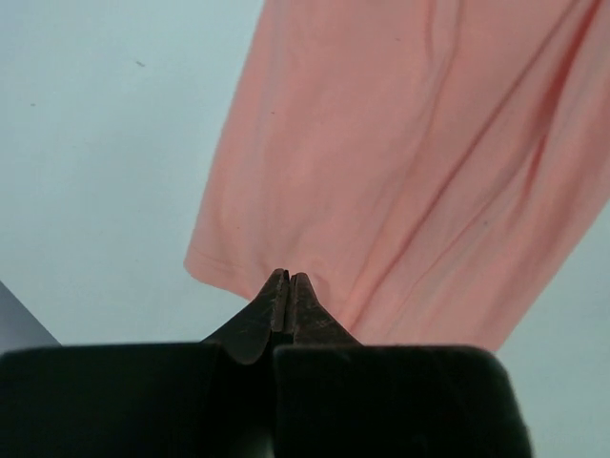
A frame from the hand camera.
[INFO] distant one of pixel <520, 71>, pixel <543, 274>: pixel <543, 274>
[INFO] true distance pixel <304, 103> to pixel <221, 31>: 71 mm
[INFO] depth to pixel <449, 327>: 267 mm
